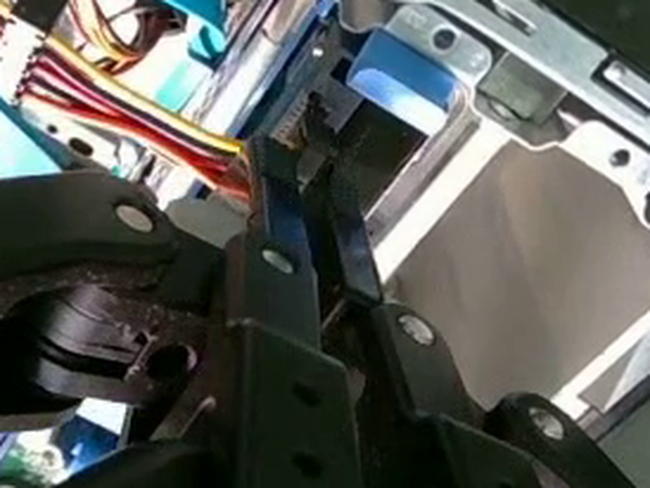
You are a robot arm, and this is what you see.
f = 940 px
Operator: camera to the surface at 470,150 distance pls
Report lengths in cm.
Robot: Approximately 16 centimetres.
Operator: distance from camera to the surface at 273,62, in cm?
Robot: Approximately 16 centimetres.
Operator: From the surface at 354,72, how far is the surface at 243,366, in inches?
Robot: Approximately 3 inches.
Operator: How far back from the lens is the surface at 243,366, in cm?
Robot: Approximately 9 centimetres.
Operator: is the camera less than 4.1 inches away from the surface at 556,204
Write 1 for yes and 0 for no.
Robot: 0
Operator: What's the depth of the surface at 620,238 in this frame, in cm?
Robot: Approximately 20 centimetres.
